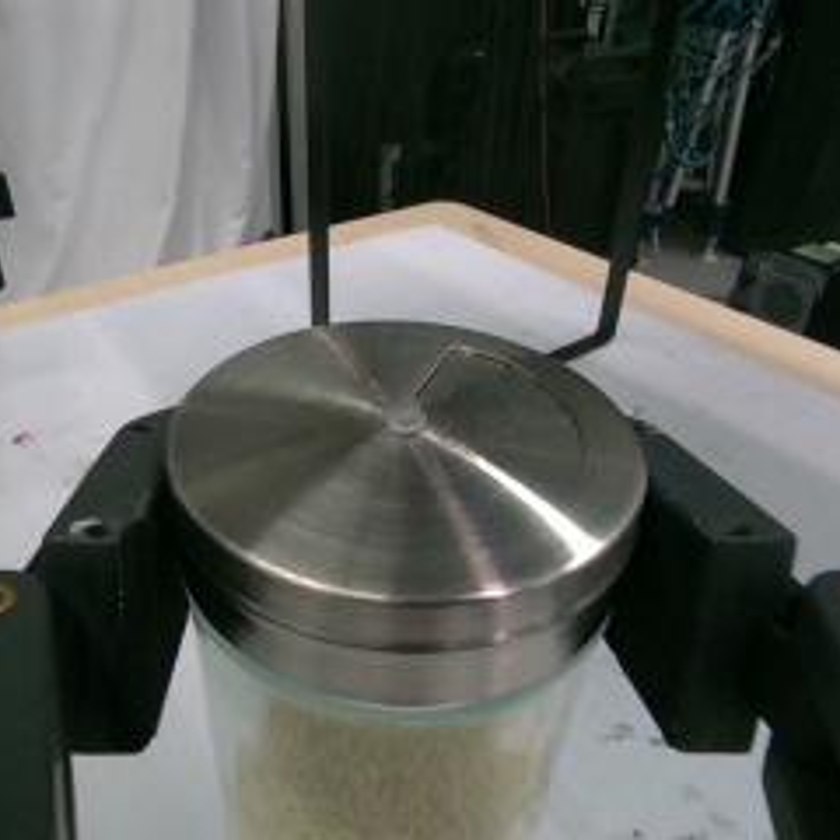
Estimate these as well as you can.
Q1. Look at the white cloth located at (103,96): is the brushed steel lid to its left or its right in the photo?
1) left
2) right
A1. 2) right

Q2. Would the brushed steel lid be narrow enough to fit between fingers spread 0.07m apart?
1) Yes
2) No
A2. 1) Yes

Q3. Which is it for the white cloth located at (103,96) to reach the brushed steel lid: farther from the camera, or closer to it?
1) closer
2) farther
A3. 1) closer

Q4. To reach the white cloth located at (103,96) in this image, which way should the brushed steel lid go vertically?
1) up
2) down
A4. 1) up

